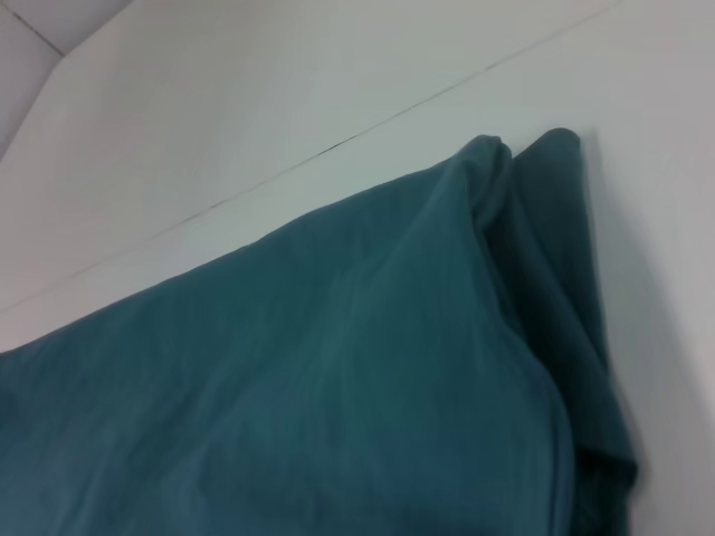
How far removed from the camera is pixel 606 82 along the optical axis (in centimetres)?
31.8

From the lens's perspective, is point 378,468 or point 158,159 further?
point 158,159

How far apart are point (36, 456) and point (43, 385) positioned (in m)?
0.07

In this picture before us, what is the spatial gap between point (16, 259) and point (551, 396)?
0.66 metres

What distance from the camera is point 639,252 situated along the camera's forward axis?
256mm

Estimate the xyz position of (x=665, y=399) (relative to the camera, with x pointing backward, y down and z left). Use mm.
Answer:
(-220, 41, -97)

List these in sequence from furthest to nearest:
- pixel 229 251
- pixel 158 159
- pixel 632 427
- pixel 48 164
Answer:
pixel 48 164 → pixel 158 159 → pixel 229 251 → pixel 632 427

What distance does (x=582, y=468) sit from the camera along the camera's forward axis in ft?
0.72

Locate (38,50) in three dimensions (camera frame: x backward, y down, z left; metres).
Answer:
(-1.153, -0.373, 0.549)

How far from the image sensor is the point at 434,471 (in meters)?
0.24

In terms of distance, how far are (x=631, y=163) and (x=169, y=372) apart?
0.28m

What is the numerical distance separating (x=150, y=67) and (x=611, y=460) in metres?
0.75

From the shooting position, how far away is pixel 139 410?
39.7 cm

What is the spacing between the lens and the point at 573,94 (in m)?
0.33

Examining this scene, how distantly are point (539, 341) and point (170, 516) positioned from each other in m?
0.20

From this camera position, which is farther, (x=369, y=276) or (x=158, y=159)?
(x=158, y=159)

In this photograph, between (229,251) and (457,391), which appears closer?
(457,391)

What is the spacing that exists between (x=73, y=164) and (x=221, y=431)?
1.859 feet

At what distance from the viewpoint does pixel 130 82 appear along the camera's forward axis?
830mm

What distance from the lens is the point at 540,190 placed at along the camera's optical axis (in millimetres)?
295

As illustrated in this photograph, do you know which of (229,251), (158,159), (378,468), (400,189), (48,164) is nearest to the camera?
(378,468)

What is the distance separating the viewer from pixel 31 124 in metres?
1.04

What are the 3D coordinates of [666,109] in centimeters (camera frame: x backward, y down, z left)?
(-28.7, -6.8, -12.7)
